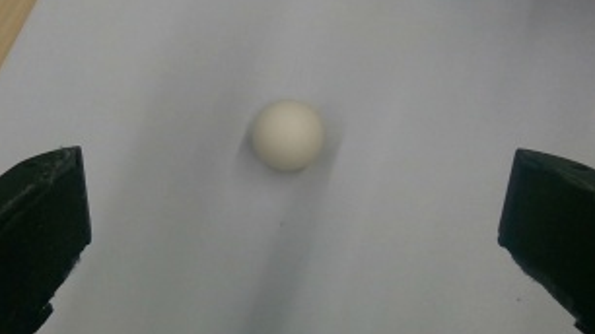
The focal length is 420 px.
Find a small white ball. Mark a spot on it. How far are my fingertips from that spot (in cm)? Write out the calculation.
Where the fingertips would meet: pixel (292, 162), depth ≈ 11.4 cm
Small white ball: pixel (288, 133), depth ≈ 22.8 cm
Forward = object depth - fingertip depth = 22.8 - 11.4 = 11.4 cm
Right of the fingertips ≈ 0.8 cm
Down from the fingertips ≈ -0.8 cm
Straight-line distance = sqrt(forward^2 + right^2 + down^2) = sqrt(11.4^2 + 0.8^2 + (-0.8)^2) = 11.5 cm
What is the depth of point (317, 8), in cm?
29.2
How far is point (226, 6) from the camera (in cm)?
30.7
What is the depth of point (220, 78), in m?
0.290
